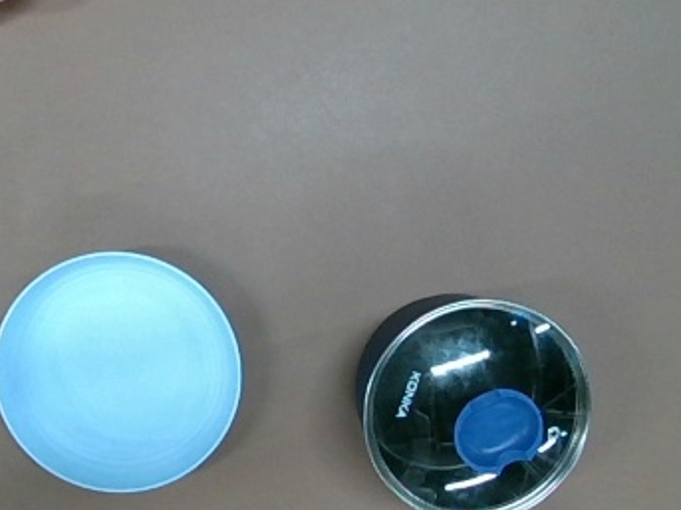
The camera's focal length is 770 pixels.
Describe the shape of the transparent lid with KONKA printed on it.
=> The lid is round.
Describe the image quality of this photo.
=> Slightly soft and grainy
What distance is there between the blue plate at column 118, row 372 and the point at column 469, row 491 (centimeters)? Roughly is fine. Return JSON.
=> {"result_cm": 30}
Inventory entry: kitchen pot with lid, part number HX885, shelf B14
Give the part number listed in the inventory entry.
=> HX885
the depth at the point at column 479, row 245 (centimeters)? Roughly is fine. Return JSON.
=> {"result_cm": 66}
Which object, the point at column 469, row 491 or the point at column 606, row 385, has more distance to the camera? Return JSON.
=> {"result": "point at column 606, row 385"}
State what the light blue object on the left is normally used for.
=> It is normally used for serving or holding food.
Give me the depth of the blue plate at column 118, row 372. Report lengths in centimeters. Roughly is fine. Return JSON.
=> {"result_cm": 62}
